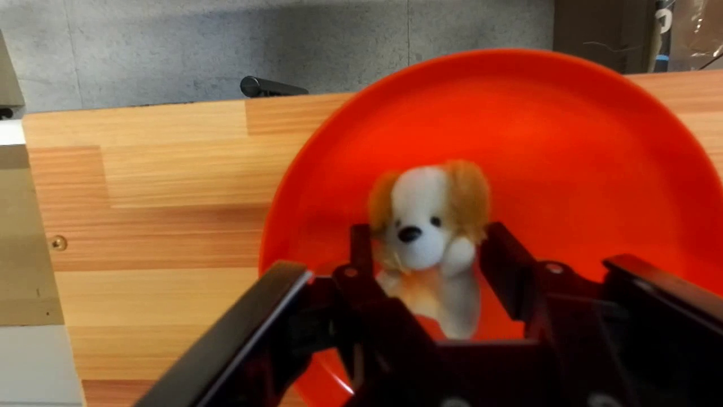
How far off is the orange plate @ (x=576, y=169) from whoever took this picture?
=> 163 millimeters.
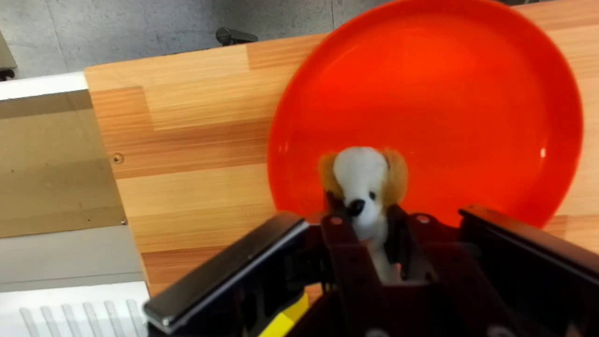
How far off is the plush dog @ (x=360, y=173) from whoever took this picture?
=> 151 millimeters.
